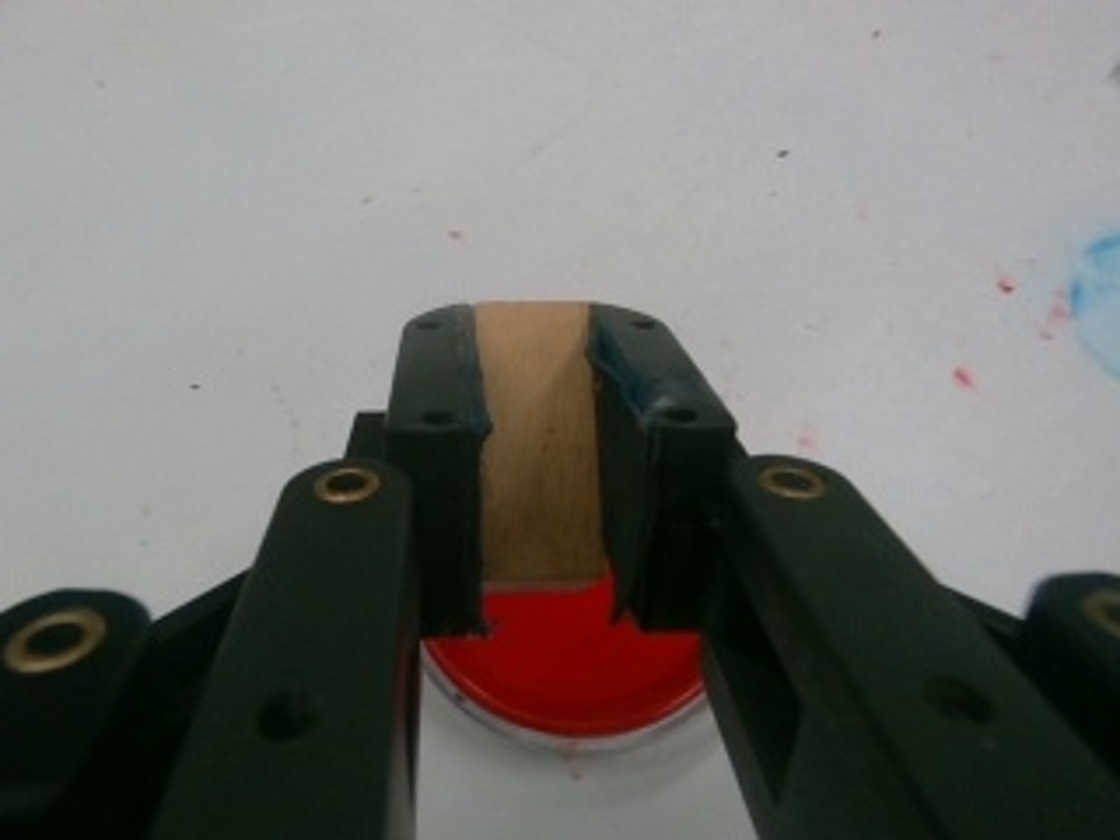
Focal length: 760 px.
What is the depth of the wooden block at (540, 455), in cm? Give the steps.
True size ≈ 3.9 cm
Edges: (536, 304), (544, 587)
Size in the image = √((544 - 536)² + (587 - 304)²) = 283 px
Depth = focal length × true size / size in the image = 760 × 3.9 / 283 = 10.5 cm
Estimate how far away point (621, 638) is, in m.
0.153
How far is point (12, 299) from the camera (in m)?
0.234
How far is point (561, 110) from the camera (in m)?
0.234
